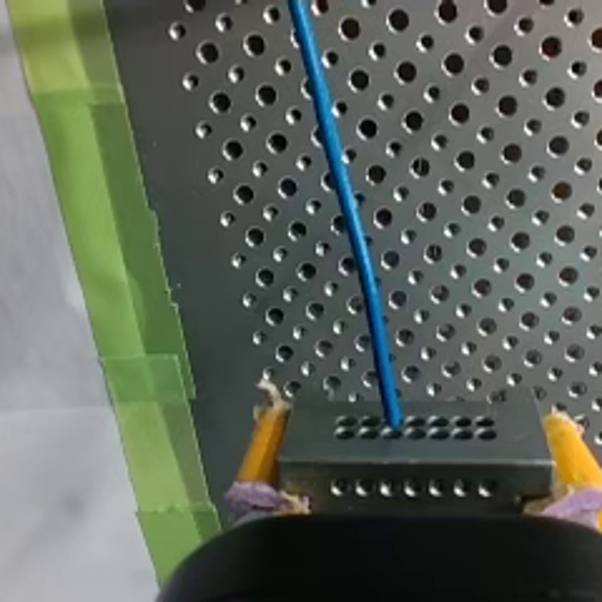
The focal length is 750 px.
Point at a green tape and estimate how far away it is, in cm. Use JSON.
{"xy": [58, 26], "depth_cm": 30.0}
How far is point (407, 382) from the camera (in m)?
0.36
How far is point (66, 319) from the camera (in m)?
0.35
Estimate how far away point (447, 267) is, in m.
0.34
